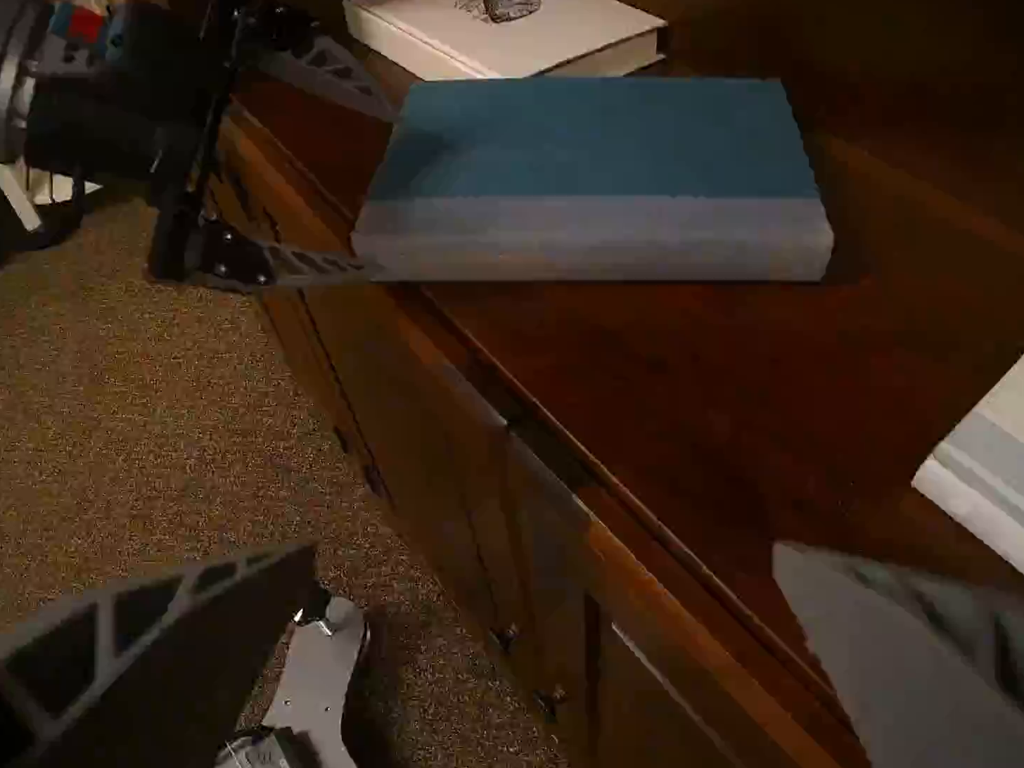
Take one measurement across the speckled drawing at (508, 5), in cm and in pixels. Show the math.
Actual size ≈ 6.8 cm
Opposite edges: (457, 7), (541, 4)
Size in the image = sqrt((541 - 457)^2 + (7 - 4)^2) = 84 px
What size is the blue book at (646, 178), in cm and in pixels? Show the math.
Actual size ≈ 23.8 cm
Opposite edges: (374, 178), (813, 178)
Size in the image = 813 - 374 = 439 px
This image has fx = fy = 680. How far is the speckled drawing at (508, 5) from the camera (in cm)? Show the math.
Distance from the camera = focal length * actual size / size in the image = 680 * 6.8 / 84 = 55.0 cm
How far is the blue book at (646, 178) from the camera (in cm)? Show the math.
Distance from the camera = focal length * actual size / size in the image = 680 * 23.8 / 439 = 36.9 cm
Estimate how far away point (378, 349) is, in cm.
43.3
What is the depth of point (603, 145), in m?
0.375
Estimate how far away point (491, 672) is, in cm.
96.3
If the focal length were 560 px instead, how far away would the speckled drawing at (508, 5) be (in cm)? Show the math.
Distance from the camera = focal length * actual size / size in the image = 560 * 6.8 / 84 = 45.3 cm
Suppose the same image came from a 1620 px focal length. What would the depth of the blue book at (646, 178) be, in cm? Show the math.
Distance from the camera = focal length * actual size / size in the image = 1620 * 23.8 / 439 = 87.8 cm
